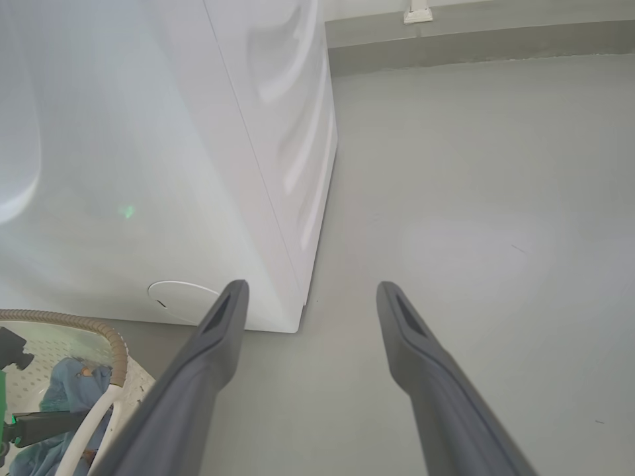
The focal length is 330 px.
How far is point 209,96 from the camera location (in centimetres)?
19.7

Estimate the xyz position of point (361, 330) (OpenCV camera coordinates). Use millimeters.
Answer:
(52, 112, 387)

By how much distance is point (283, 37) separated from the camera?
33.5 centimetres

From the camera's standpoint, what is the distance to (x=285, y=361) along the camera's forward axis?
376 mm

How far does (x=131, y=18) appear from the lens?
0.473 feet

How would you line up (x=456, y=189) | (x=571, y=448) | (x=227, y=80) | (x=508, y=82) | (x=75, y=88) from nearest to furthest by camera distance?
1. (x=75, y=88)
2. (x=227, y=80)
3. (x=571, y=448)
4. (x=456, y=189)
5. (x=508, y=82)

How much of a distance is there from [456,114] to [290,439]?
2.132 ft

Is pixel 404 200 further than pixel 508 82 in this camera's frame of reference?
No

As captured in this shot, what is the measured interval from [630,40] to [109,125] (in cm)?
103.0

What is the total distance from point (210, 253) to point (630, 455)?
39.3 centimetres

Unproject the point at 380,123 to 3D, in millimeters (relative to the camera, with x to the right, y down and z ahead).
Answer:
(128, -231, 699)

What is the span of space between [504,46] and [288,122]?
705mm

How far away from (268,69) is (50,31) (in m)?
0.170

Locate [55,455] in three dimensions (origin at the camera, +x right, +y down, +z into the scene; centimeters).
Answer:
(-23.7, 19.7, 26.5)

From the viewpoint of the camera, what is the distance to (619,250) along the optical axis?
1.335ft

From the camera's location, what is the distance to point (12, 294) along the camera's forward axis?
1.425 ft

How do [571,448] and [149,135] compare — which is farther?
[571,448]

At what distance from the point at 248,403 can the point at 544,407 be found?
0.296 m

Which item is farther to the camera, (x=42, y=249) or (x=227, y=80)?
(x=42, y=249)

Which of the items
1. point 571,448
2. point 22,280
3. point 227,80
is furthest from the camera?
point 22,280

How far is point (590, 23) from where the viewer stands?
0.728m

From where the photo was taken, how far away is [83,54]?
15.9cm

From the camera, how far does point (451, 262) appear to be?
0.434 m
